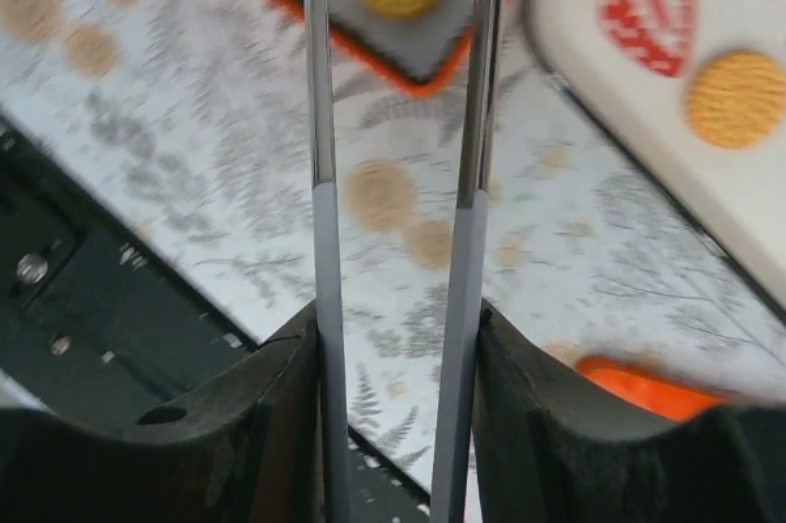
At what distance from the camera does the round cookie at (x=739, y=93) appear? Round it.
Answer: 28 cm.
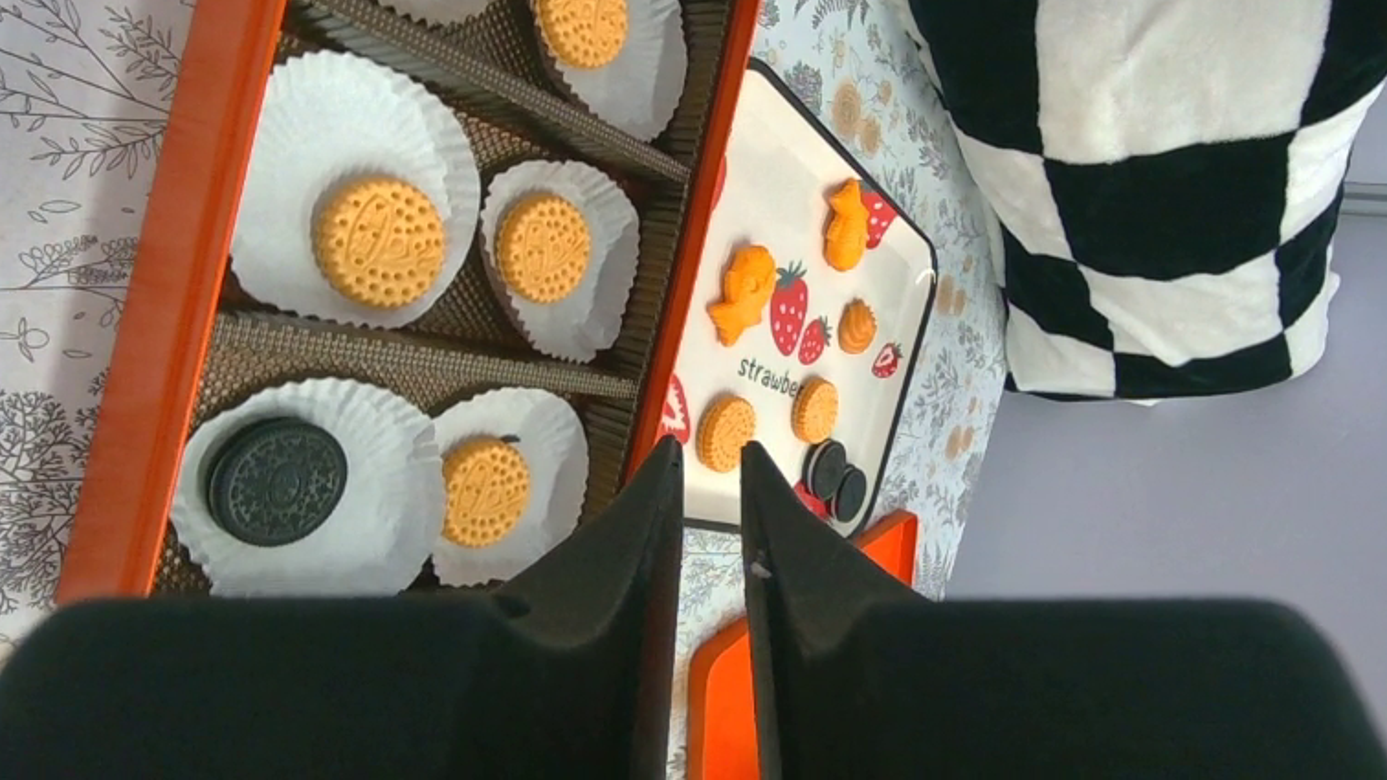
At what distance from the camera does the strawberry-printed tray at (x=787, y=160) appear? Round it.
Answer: 51 cm.
